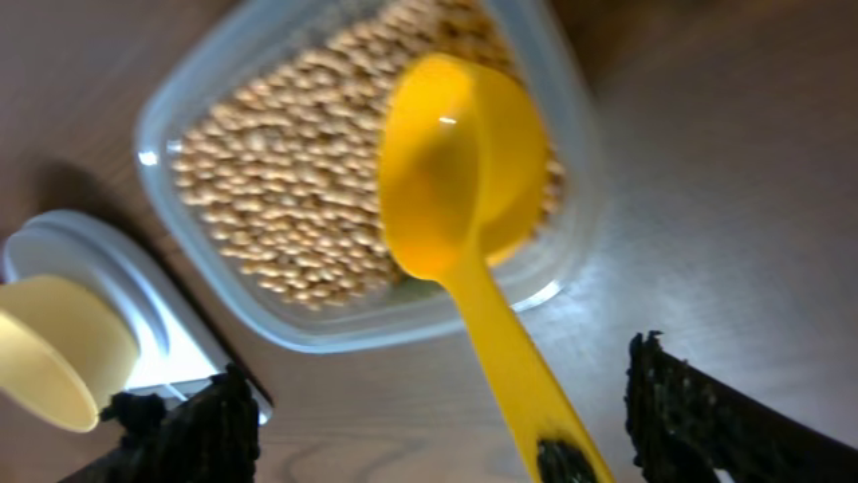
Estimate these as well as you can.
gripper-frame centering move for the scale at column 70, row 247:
left by 240 millimeters; down by 54 millimeters
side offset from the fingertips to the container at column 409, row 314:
left by 6 millimeters
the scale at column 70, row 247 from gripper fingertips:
310 millimeters
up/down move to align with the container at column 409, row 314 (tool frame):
down by 22 millimeters
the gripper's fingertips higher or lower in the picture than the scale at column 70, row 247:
lower
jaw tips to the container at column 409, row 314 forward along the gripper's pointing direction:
65 millimeters
